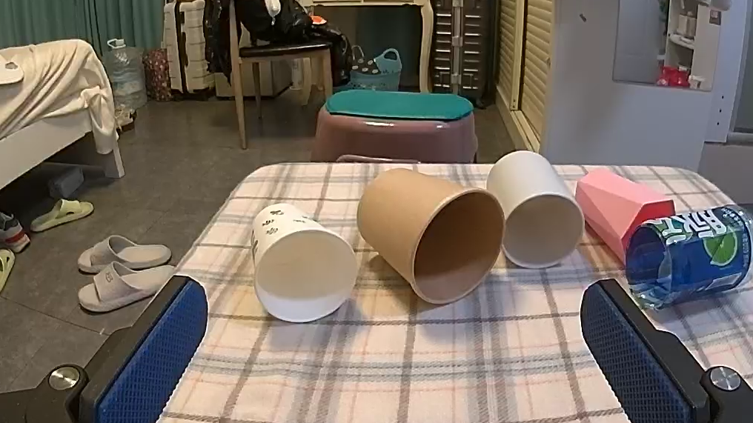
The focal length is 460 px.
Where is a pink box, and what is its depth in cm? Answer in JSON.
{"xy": [618, 212], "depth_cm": 34.8}
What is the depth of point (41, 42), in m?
2.572
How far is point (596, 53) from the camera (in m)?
1.251
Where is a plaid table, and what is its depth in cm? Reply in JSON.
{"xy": [381, 393], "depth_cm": 24.4}
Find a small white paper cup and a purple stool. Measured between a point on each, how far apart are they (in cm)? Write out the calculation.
Small white paper cup: at (303, 264), depth ≈ 29.3 cm
Purple stool: at (396, 130), depth ≈ 86.3 cm
Difference across the image ≈ 13.2 cm
Depth difference = 86.3 − 29.3 = 57.0 cm
Distance = √(difference across the image² + depth difference²) = √(13.2² + 57.0²) = 58.5 cm
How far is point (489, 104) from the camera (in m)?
2.575
